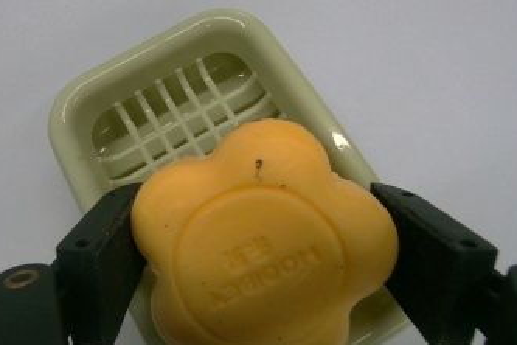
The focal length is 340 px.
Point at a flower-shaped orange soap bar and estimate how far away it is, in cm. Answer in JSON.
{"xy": [264, 236], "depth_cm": 6.6}
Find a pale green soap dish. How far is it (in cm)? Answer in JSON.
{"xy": [148, 111], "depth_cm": 12.8}
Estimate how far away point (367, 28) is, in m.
0.152
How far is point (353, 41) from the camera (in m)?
0.151
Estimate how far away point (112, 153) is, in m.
0.126
